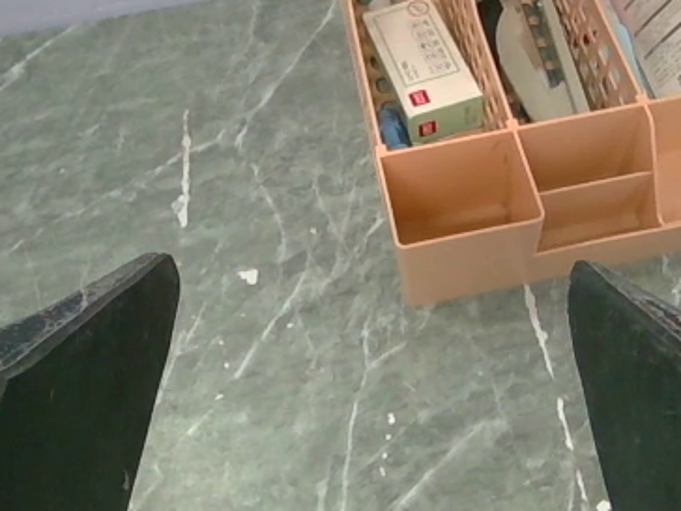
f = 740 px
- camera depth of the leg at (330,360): No leg in view
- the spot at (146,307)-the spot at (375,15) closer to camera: The spot at (146,307)
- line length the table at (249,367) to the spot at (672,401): 0.389 m
